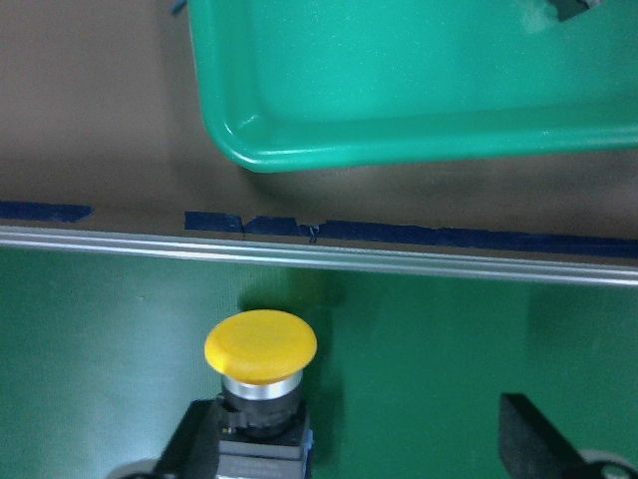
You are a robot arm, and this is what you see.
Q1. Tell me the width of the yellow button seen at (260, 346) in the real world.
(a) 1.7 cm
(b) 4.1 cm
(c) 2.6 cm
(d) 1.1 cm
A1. (b) 4.1 cm

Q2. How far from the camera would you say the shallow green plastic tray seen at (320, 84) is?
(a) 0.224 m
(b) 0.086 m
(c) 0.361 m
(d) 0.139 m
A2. (a) 0.224 m

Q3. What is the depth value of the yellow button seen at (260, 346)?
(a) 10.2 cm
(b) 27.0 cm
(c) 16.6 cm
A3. (c) 16.6 cm

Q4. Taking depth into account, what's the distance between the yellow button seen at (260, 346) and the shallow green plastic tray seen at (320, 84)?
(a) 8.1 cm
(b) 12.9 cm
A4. (b) 12.9 cm

